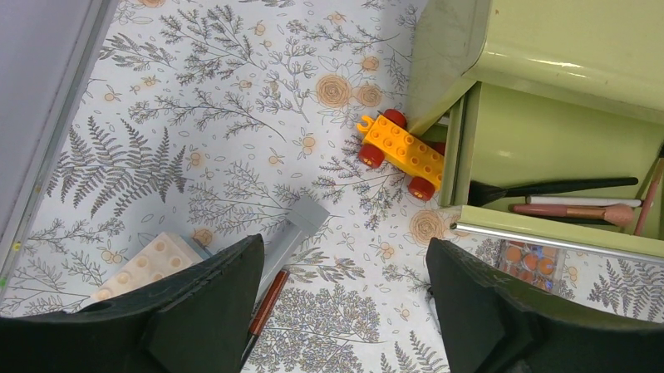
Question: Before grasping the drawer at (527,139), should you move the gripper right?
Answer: yes

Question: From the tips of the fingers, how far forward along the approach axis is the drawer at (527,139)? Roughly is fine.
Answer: 18 centimeters

